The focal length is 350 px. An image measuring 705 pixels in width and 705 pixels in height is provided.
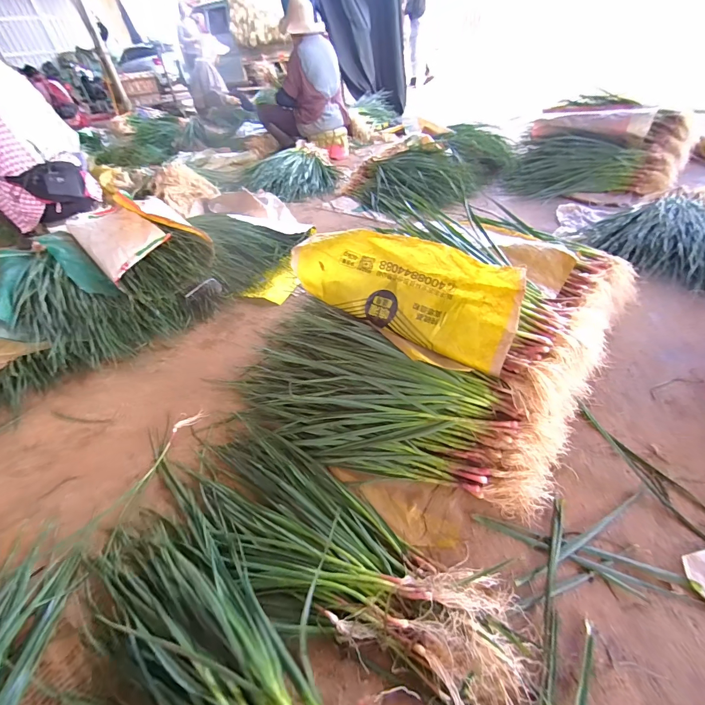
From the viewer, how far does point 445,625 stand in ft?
1.68

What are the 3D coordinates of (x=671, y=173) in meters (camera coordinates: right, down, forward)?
(1.615, -0.906, 1.750)

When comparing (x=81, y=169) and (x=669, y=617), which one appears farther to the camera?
(x=81, y=169)

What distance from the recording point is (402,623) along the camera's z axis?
20.50 inches

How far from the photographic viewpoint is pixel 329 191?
7.464 ft

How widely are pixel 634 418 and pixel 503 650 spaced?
583 millimetres

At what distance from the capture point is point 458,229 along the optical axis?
97.8 cm

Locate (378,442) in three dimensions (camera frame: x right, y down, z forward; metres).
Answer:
(0.057, 0.195, 0.749)

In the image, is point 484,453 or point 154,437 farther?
point 154,437

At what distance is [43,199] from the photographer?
161.2cm

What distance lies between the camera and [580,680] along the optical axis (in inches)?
19.06

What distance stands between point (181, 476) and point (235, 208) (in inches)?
63.89

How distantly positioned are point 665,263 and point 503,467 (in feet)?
3.49

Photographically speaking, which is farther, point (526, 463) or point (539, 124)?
point (539, 124)

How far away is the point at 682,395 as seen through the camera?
82.1 centimetres

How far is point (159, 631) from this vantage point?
1.760 ft

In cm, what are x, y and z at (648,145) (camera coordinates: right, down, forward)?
(153.7, -107.4, 178.9)

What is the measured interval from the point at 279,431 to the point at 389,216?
1.38 m

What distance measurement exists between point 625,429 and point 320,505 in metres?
0.69

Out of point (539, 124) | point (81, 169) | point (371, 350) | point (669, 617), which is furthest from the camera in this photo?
point (539, 124)

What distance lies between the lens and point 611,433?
76.8cm

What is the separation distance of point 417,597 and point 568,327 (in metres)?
0.57

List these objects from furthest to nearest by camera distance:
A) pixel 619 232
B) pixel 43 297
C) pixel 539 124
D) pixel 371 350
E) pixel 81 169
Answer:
pixel 539 124, pixel 81 169, pixel 619 232, pixel 43 297, pixel 371 350
